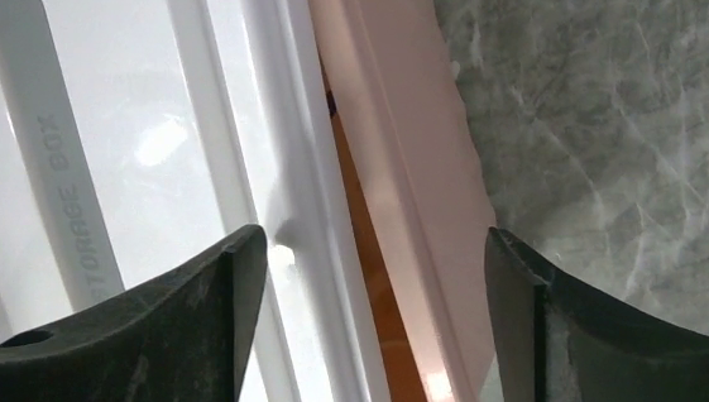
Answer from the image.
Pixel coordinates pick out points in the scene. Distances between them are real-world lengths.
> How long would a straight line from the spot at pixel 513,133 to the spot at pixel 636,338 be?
Straight line: 22.0 cm.
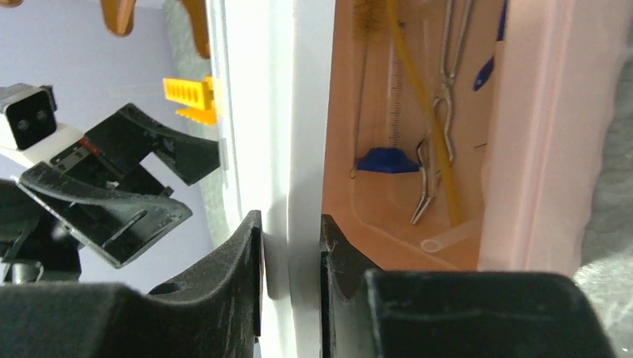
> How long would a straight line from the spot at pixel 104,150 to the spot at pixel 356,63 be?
Straight line: 24.1 cm.
